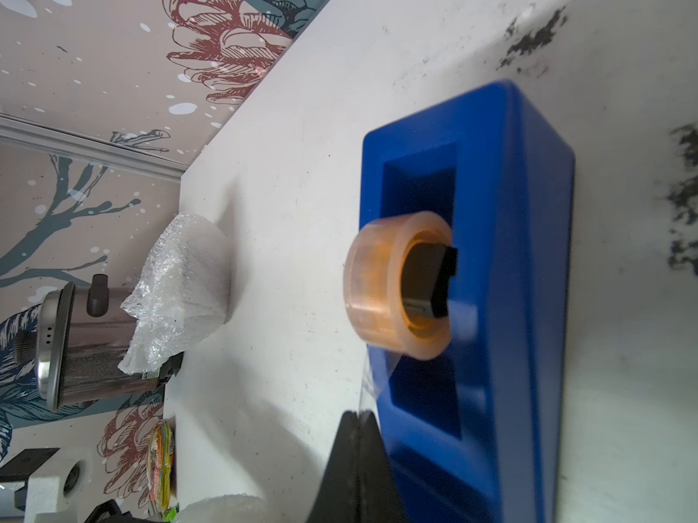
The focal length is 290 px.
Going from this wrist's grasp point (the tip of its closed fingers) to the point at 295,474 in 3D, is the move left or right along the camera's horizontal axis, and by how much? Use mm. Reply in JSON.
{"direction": "left", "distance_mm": 49}

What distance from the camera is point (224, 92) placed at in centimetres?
48.5

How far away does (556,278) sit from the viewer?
10.5 centimetres

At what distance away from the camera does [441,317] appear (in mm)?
91

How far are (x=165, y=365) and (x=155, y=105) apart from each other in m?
0.443

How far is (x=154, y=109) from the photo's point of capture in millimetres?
542

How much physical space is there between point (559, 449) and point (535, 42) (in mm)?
167

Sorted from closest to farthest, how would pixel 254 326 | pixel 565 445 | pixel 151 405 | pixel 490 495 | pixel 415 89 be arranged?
1. pixel 490 495
2. pixel 565 445
3. pixel 415 89
4. pixel 254 326
5. pixel 151 405

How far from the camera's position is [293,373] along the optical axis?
0.892 ft

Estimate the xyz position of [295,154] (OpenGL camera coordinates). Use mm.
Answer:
(-53, 102, -299)

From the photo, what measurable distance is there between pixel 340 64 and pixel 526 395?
0.262m

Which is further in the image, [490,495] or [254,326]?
[254,326]

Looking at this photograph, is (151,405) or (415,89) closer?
(415,89)

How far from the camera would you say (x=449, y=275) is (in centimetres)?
9.0

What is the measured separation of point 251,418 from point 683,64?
395 mm

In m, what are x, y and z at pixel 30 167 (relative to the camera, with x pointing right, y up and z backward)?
(-0.651, 0.180, -0.616)

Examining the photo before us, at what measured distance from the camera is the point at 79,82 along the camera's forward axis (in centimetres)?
48.3

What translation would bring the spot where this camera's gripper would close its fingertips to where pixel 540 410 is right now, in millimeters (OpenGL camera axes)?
(63, 2, -4)

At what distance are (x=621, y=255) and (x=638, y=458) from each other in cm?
6.6

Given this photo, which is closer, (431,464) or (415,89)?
(431,464)

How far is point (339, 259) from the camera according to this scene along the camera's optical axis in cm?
23.3

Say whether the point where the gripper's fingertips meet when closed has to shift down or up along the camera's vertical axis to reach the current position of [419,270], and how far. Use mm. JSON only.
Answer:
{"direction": "up", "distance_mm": 47}

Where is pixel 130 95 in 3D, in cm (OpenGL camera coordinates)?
(-37.3, 26.5, -51.0)

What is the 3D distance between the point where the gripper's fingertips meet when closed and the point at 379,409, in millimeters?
31

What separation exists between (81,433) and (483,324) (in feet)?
2.948

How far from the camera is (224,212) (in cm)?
45.9

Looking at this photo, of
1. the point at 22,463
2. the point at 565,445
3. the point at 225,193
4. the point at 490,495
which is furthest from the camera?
the point at 225,193
